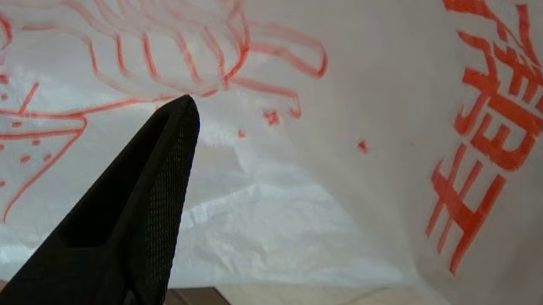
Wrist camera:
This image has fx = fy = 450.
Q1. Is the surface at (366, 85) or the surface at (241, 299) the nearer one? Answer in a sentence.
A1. Depth-wise, of the surface at (366, 85) and the surface at (241, 299), the nearer is the surface at (366, 85).

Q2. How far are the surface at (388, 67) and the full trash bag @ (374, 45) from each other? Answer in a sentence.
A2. In the real scene, the surface at (388, 67) and the full trash bag @ (374, 45) are separated by 0.5 inches, point to point.

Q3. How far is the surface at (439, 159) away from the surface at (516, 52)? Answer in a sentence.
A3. Measured in 3D, the distance from the surface at (439, 159) to the surface at (516, 52) is 2.7 inches.

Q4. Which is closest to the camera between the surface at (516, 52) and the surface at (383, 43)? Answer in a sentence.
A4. Between the surface at (516, 52) and the surface at (383, 43), the one more in the foreground is the surface at (516, 52).

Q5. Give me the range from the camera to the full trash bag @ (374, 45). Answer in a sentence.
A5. The distance from the camera to the full trash bag @ (374, 45) is 8.5 inches.

